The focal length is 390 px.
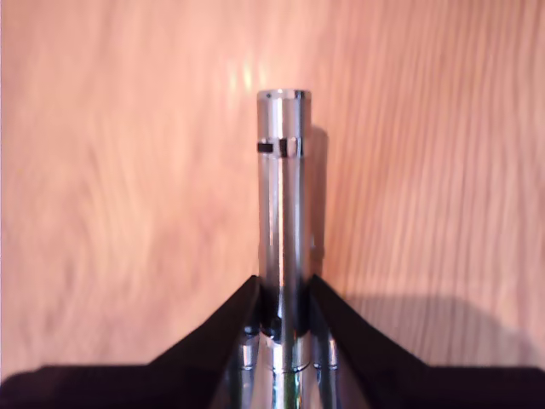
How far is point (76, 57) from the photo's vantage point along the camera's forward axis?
0.152m

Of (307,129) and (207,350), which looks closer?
(207,350)

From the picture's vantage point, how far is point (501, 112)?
0.140 m

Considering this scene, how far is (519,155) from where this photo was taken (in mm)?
140

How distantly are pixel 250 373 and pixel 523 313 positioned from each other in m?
0.102

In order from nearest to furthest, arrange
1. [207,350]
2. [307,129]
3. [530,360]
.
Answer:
[207,350], [307,129], [530,360]

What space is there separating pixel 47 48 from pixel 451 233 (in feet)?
0.561

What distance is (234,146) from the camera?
0.486ft

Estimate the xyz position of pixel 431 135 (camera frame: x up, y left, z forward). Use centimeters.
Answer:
(2.5, -5.6, 14.2)

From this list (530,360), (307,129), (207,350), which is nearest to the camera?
(207,350)

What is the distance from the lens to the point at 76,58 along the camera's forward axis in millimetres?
152

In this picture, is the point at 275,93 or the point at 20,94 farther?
the point at 20,94

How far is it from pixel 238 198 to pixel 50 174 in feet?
0.249

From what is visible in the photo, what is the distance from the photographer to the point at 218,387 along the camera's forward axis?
0.075 metres

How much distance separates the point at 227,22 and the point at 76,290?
0.395 feet

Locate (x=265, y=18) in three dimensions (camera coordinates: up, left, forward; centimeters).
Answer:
(7.0, 0.5, 14.5)

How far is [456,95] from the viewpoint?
141 mm

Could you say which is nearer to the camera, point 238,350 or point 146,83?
point 238,350

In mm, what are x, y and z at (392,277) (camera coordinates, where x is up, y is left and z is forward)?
(-27, -43, 145)

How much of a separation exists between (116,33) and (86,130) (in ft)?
0.129

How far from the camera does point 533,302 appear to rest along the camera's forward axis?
0.141 m

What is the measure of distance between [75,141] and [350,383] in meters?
0.135

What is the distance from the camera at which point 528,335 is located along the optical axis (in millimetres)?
141
